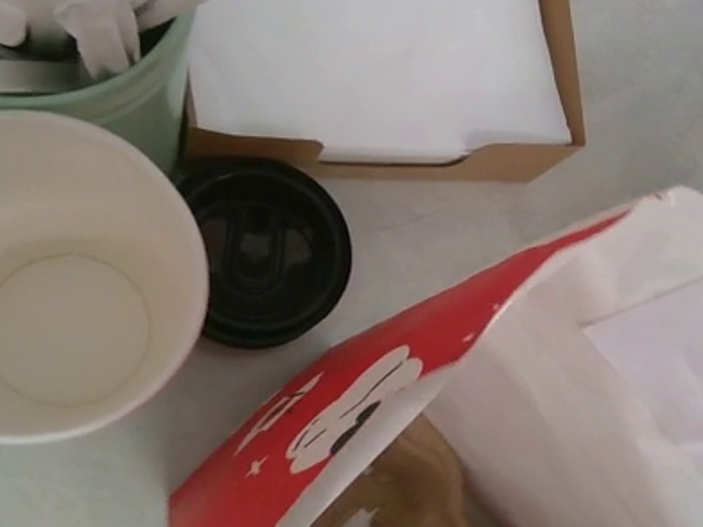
| the spot at x=578, y=162 observed depth (cm) | 44.1 |
| distance camera to the spot at x=198, y=60 (cm) | 33.9 |
| more distant of the spot at x=616, y=129 / the spot at x=614, y=264 | spot at x=616, y=129 |
